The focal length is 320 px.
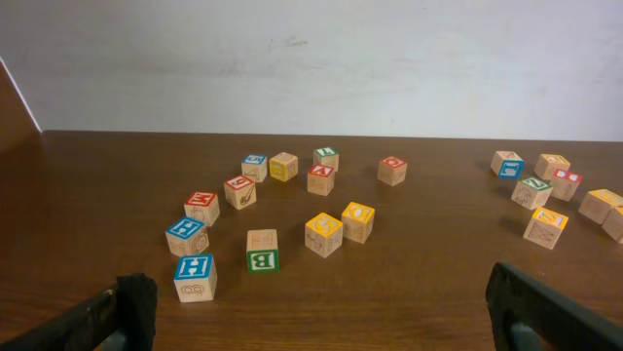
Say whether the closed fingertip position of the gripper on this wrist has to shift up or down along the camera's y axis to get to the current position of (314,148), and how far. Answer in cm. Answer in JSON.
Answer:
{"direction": "up", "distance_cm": 8.2}

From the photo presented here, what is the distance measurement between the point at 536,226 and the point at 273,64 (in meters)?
0.46

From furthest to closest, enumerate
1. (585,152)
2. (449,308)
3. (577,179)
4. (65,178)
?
(585,152) > (65,178) > (577,179) > (449,308)

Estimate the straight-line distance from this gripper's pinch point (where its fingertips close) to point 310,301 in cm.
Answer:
20.8

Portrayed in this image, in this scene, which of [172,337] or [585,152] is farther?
[585,152]

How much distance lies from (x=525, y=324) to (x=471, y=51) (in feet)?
1.91

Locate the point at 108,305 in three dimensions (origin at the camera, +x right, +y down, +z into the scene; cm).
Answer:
(-4.9, 3.1, 7.5)

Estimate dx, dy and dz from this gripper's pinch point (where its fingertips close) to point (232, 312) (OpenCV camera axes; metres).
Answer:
(-0.069, 0.086, 0.181)

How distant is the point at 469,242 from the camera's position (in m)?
0.36

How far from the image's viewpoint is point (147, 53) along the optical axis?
0.55 metres

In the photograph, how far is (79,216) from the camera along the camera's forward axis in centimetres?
38.6

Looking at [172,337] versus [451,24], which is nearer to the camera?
[172,337]

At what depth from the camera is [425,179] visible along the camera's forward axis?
18.77 inches

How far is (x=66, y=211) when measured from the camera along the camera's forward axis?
39.6 cm

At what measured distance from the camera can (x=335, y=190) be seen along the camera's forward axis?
448mm

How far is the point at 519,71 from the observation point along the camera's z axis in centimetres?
56.6

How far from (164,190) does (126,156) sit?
0.479 feet

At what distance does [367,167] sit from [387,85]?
0.18m

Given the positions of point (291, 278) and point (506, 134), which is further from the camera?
point (506, 134)

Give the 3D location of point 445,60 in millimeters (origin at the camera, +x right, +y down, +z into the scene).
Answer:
(236, -204, 557)

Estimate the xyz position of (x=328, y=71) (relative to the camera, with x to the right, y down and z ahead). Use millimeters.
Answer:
(29, -187, 567)

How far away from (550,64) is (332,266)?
1.815 ft

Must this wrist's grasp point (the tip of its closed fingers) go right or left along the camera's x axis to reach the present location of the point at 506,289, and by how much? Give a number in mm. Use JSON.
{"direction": "right", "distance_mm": 53}

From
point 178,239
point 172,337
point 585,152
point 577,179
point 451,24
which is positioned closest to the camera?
point 172,337

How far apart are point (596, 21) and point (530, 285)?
2.229 feet

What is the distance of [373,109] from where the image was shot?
60.3 cm

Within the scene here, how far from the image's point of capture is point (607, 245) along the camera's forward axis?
1.183 feet
